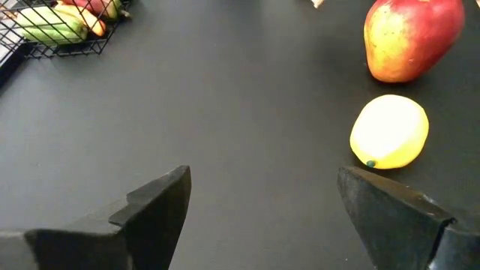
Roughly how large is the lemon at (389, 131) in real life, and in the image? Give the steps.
Real span ≈ 6.3 cm
Edge pixels: (372, 167), (407, 98)
Apparent span = √((407 - 372)² + (167 - 98)²) = 77 px
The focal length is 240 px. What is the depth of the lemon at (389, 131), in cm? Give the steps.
Distance = focal length × real span / apparent span = 240 × 6.3 / 77 = 19.6 cm
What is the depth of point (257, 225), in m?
0.208
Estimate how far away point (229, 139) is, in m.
0.261
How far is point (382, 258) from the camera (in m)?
0.077
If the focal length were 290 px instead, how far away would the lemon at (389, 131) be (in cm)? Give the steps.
Distance = focal length × real span / apparent span = 290 × 6.3 / 77 = 23.7 cm
